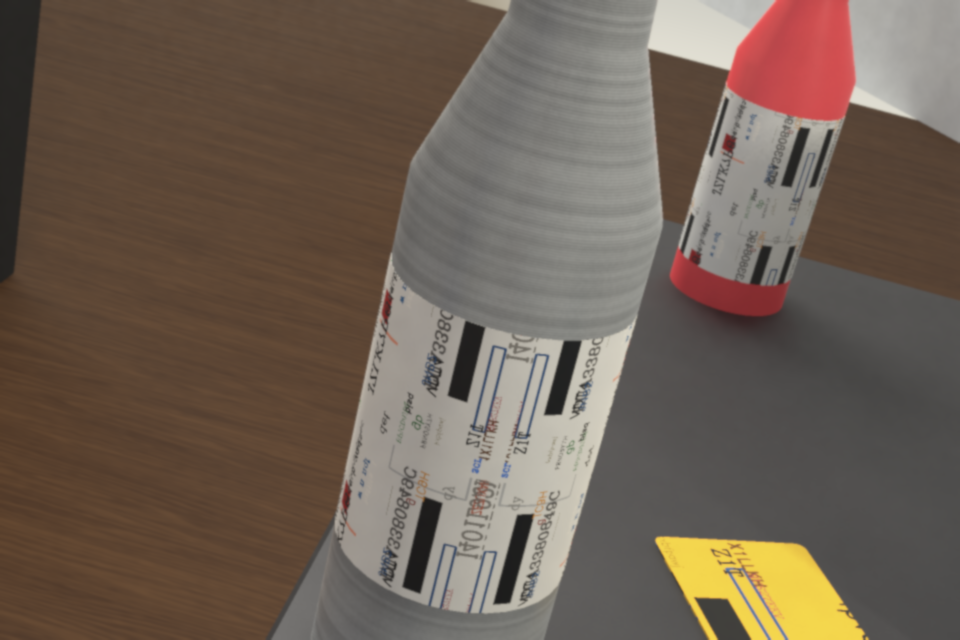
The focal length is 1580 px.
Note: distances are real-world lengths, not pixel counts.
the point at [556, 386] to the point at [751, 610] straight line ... 158 millimeters
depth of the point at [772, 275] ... 685 millimeters
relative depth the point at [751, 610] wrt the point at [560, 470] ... 110 millimeters
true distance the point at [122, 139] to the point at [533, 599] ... 3000 millimeters
